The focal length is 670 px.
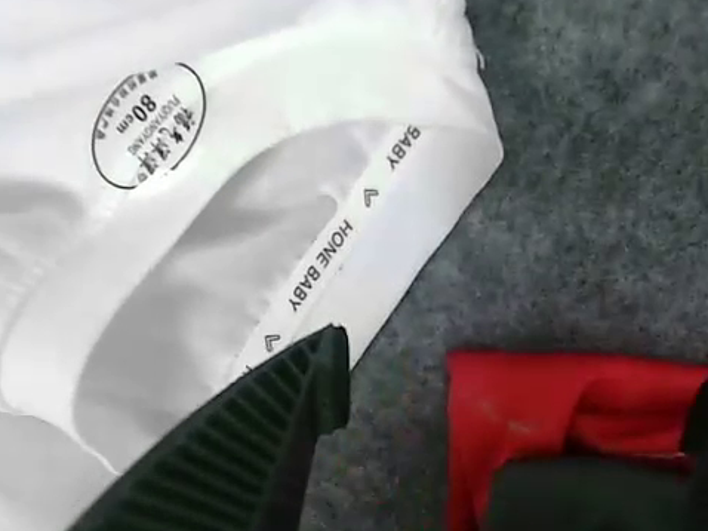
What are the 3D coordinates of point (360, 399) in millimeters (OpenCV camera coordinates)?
(2, 40, 199)

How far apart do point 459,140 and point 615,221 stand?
1.90 inches

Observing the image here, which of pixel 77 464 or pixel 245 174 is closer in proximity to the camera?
pixel 245 174

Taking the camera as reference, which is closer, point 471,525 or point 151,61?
point 151,61

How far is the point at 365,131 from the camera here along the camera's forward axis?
16.6 centimetres

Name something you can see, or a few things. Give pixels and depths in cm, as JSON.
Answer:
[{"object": "round printed label", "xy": [148, 126], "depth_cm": 16.7}, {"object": "red shirt", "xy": [566, 405], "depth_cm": 17.3}]

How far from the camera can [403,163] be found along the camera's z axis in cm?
16.9

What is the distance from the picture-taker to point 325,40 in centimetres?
15.7

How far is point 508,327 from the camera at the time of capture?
0.188 m

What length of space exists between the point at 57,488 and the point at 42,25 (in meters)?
0.136

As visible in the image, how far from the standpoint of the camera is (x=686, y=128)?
0.163 meters

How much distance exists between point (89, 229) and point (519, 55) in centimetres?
11.6

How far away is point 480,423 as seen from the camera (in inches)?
7.17

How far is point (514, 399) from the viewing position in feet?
0.580

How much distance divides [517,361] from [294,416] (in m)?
0.090

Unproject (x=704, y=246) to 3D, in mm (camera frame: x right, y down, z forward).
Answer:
(95, -5, 176)

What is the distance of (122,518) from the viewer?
0.085 meters
